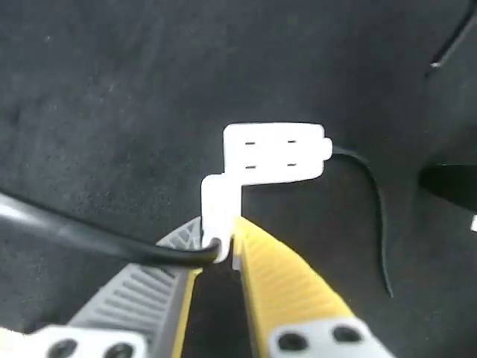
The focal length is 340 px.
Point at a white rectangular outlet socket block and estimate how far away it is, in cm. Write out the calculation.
Location: (264, 153)
Opposite edges: (277, 123), (279, 182)
Size in pixels = sqrt((279 - 277)**2 + (182 - 123)**2) = 59 px
Real size ~ 3.0 cm
Depth = focal length * real size / size in pixels = 340 * 3.0 / 59 = 17.3 cm
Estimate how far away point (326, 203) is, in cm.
20.5
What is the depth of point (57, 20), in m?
0.156
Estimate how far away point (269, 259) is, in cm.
10.6
